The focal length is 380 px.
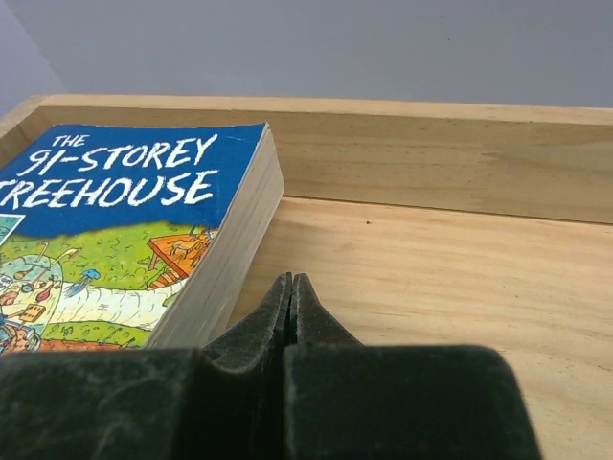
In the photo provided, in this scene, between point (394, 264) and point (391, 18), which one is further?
point (391, 18)

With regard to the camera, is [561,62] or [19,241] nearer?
[19,241]

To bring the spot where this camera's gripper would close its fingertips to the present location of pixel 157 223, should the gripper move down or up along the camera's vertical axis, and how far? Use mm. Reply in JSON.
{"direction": "up", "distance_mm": 23}

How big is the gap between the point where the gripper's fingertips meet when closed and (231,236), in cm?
3.1

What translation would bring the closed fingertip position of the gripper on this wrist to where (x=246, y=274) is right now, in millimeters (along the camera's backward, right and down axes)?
(-17, -22, -1)

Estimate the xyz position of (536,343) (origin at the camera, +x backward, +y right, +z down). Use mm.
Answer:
(-144, 88, 43)

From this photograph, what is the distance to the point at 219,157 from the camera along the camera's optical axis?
6.03 inches

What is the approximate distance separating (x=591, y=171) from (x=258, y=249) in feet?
0.503

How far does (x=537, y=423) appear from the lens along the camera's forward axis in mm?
127

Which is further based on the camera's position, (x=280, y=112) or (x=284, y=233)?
(x=284, y=233)

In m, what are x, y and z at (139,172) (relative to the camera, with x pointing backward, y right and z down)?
(-0.157, -0.071, -0.025)

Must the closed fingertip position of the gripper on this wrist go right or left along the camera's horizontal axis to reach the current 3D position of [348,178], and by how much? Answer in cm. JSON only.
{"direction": "right", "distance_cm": 2.5}

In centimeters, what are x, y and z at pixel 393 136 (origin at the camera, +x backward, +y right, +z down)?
(-16.9, 3.8, -4.3)

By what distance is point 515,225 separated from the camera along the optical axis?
0.594 feet

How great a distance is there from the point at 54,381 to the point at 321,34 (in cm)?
44.1

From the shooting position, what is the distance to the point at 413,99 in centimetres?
42.2

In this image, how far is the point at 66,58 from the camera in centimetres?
56.6

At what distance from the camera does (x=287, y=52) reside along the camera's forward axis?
434 mm

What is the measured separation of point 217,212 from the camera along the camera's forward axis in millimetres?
135

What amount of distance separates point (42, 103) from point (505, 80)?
39.4 cm

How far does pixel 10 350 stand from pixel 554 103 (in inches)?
17.96

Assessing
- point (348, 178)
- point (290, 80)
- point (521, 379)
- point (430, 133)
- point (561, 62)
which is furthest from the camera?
point (290, 80)

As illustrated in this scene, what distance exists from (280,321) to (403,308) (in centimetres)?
8.1

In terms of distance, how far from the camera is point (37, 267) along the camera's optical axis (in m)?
0.129

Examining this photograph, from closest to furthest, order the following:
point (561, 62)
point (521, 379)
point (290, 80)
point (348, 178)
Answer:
point (521, 379), point (348, 178), point (561, 62), point (290, 80)

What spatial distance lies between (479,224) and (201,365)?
175mm

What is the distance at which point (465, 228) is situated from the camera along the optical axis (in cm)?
18.3
